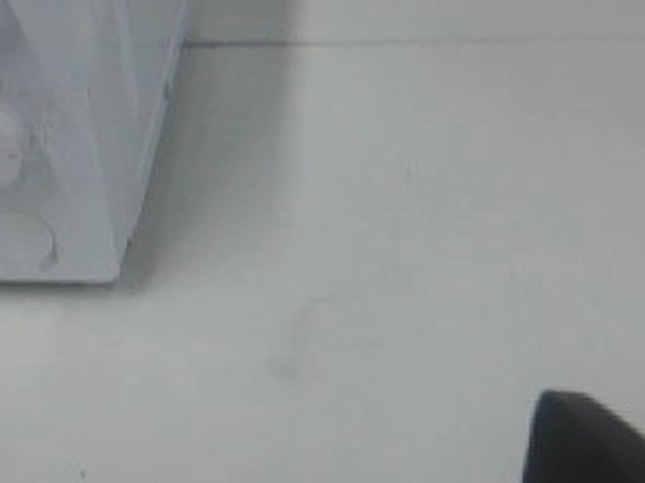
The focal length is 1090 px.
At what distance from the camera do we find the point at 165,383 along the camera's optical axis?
508 mm

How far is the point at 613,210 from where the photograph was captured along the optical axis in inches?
23.50

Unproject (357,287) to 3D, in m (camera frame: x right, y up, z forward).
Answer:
(0.017, -0.023, 0.555)

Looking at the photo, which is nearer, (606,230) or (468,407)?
(468,407)

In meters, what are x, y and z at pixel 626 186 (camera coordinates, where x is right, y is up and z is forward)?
(0.164, 0.030, 0.612)

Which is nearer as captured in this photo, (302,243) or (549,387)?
(549,387)

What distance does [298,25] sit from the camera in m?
0.75

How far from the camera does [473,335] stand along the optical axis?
1.738 ft

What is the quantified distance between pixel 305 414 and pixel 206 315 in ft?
0.26

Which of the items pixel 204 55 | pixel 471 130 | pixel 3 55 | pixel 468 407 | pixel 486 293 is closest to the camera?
pixel 3 55

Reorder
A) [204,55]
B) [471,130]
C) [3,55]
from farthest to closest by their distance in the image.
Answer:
[204,55] > [471,130] > [3,55]

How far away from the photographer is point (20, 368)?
51.8 cm

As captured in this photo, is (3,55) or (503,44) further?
(503,44)

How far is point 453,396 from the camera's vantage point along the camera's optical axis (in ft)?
1.64

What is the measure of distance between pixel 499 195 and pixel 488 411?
0.15 m

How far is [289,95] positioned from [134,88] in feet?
0.50

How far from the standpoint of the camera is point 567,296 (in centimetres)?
54.9

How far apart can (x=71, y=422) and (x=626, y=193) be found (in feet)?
1.05

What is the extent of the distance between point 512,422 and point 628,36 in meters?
0.34

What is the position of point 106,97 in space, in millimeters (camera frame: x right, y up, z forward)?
(-101, 67, 500)

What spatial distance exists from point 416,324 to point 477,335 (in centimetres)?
2.9

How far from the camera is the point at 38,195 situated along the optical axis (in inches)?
19.81

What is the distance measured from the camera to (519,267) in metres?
0.56
